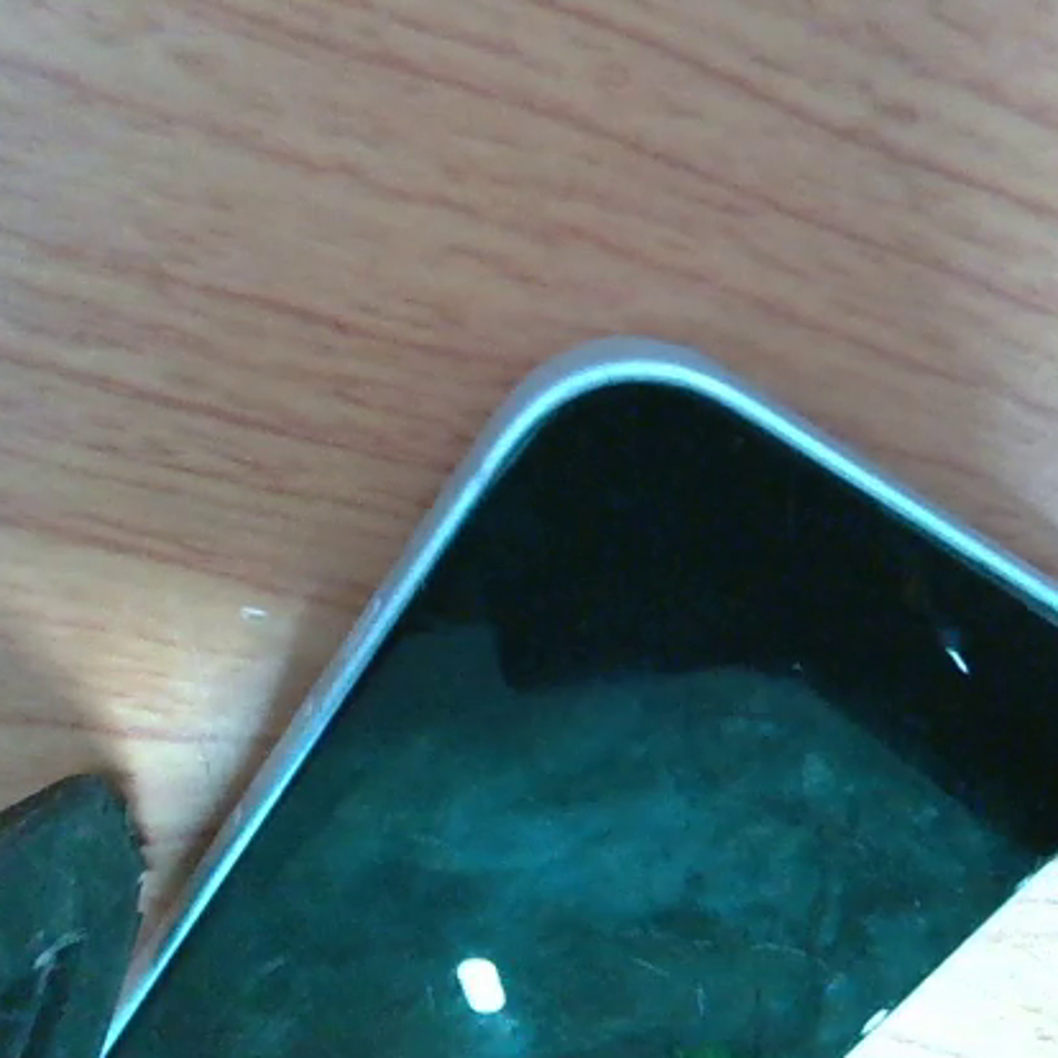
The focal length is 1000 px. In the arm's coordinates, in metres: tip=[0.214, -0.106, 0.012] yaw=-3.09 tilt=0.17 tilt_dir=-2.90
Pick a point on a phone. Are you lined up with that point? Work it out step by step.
Phone: pixel (691, 734)
Where the gripper would land: (603, 836)
Error right in the picture ≈ 0.008 m
Error up in the picture ≈ 0.013 m
Picture right, in the arm's axes = (cos(yaw), sin(yaw)) = (cos(-3.09), sin(-3.09)) = (-0.999, -0.052)
Picture up, in the arm's axes = (-sin(yaw), cos(yaw)) = (0.052, -0.999)
Move = error right × picture right + error up × picture up = 0.008 × (-0.999, -0.052) + 0.013 × (0.052, -0.999) = (-0.007, -0.013) m
Goal = tip + move = (0.214, -0.106) + (-0.007, -0.013) = (0.207, -0.119) m
Distance to move = √((-0.007)² + (-0.013)²) = 0.015 m
Lined up (within 0.02 m)? 0.015 < 0.02, so yes
